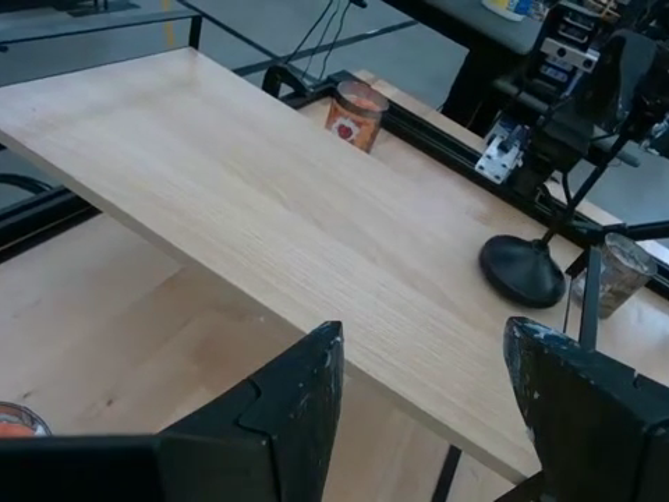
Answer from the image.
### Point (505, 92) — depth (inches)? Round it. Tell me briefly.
From the viewpoint of this photo, point (505, 92) is 37 inches away.

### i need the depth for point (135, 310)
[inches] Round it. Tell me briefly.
Measured from the camera, point (135, 310) is 15 inches away.

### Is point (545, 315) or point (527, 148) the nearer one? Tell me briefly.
Between point (527, 148) and point (545, 315), the nearer to the camera turns out to be point (545, 315).

